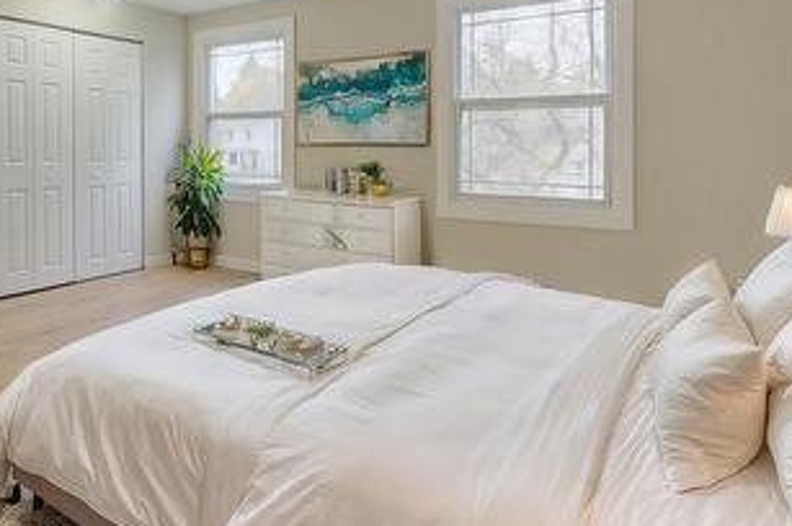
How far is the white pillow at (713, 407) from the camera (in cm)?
136.6
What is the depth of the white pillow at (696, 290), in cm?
208.8
